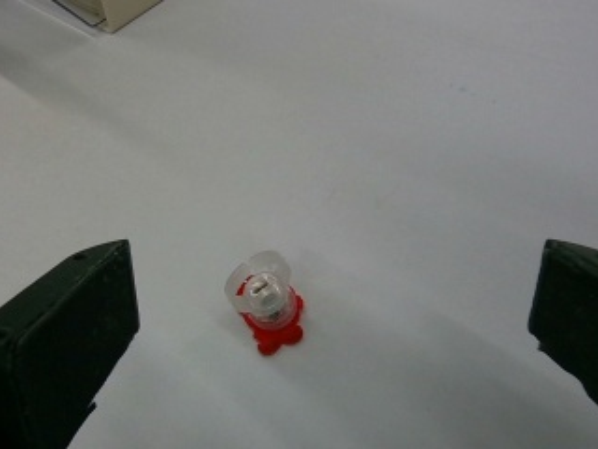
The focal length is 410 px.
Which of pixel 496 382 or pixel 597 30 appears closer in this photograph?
pixel 496 382

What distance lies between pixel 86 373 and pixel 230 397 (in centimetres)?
6.0

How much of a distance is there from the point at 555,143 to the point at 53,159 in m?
0.22

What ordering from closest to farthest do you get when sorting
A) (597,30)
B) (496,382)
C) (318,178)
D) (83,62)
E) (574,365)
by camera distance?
(574,365), (496,382), (318,178), (597,30), (83,62)

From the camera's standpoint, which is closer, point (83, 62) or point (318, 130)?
point (318, 130)

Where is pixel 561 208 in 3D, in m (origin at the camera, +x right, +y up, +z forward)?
(0.092, 0.006, 0.142)

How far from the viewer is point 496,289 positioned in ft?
0.42

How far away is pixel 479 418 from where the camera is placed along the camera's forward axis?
0.11m

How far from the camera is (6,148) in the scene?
20.3 centimetres

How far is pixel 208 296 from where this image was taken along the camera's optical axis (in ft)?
0.46

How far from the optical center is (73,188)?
7.10 inches

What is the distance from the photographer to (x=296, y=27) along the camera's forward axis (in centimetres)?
22.9

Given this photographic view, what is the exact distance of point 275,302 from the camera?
125mm

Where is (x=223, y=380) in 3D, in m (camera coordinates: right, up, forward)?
(-0.023, -0.048, 0.124)

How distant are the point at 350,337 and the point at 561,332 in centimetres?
6.0

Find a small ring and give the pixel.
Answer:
(266, 302)

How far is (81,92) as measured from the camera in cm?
22.1

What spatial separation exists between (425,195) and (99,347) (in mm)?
120
